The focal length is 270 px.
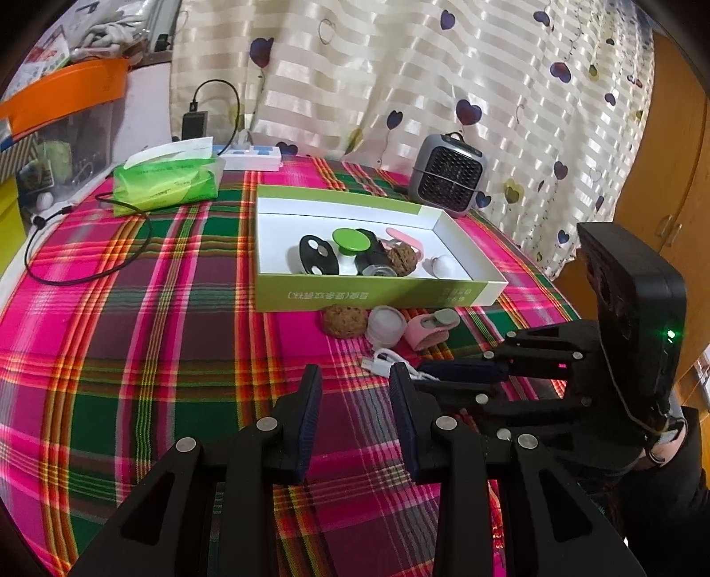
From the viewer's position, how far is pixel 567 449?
83 millimetres

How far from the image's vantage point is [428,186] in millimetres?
411

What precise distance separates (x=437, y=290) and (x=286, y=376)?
13.9cm

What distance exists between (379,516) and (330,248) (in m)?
0.199

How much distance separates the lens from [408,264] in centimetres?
24.3

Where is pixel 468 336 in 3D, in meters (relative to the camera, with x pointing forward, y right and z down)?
(0.228, 0.102, 0.031)

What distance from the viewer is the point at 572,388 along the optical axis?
0.363 ft

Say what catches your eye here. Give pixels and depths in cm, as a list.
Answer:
- small white jar (386, 326): 18.4 cm
- black disc (317, 260): 21.3 cm
- power strip (251, 158): 36.2 cm
- green tissue pack (167, 182): 23.2 cm
- small grey heater (448, 175): 39.6 cm
- pink clip (431, 331): 18.9 cm

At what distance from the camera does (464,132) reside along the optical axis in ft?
1.718

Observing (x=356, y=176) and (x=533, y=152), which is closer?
(x=356, y=176)

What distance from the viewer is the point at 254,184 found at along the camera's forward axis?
33.6 centimetres

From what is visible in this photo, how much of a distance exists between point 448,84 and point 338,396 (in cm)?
63.3

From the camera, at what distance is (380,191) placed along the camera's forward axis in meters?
0.437

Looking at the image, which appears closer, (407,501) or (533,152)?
(407,501)

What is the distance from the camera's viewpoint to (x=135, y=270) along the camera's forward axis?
0.175 m

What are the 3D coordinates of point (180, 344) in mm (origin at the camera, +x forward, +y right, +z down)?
(147, -111, 28)

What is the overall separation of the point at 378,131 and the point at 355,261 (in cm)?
39.0

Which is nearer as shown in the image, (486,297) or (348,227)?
(486,297)
